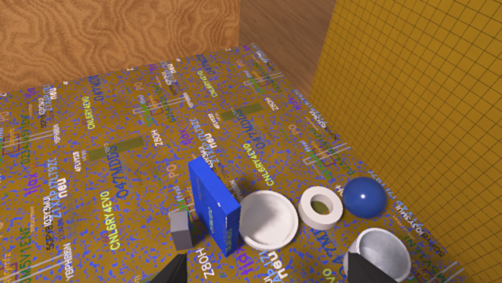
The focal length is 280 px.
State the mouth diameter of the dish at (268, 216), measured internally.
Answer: 0.072 meters
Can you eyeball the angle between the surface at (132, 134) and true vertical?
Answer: 90°
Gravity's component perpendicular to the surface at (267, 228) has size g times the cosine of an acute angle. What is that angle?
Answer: 0°
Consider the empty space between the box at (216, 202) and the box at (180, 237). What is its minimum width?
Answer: 0.016 meters
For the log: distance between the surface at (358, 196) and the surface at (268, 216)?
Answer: 0.120 meters
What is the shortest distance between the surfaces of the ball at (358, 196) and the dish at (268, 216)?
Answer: 0.069 meters
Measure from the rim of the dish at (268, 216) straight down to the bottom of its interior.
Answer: 0.017 meters
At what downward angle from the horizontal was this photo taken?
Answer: 49°
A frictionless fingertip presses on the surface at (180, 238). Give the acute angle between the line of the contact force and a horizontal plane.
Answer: 0°
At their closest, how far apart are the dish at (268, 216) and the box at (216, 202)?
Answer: 0.011 meters
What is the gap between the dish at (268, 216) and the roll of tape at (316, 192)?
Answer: 0.011 meters
